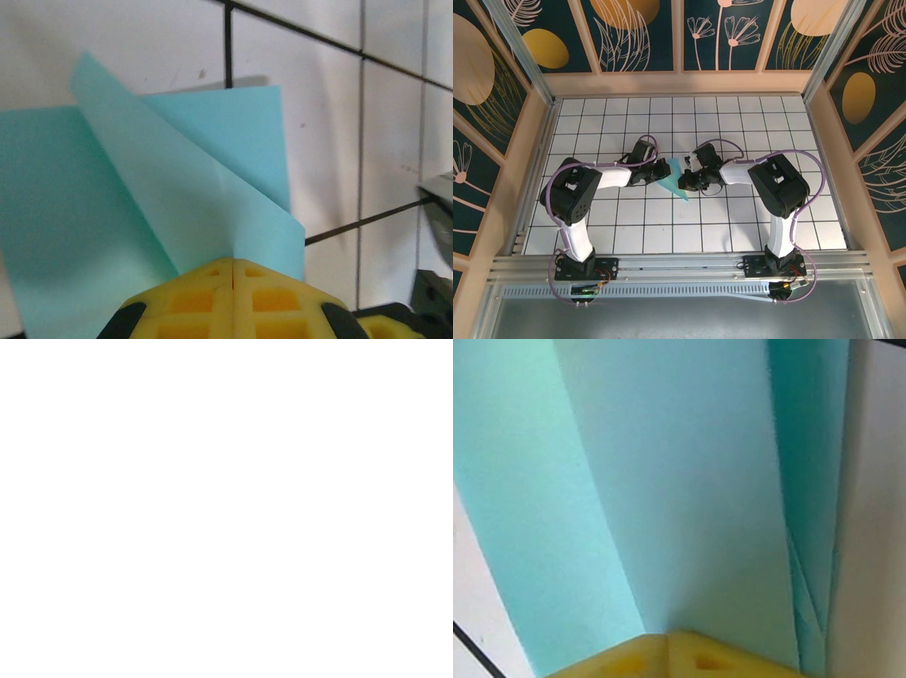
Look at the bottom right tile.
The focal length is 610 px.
Query: I want to know how far the layered paper at (655,377) is from the camera. Tell me briefly.
Result: Its depth is about 8 cm.
Query: Pixel (804,597) and pixel (506,396): which one is nearer to the camera? Tell me briefly.
Result: Pretty sure it's pixel (804,597).
Query: Depth to pixel (641,359), please. Tell me briefly.
Result: It's roughly 8 cm from the lens.
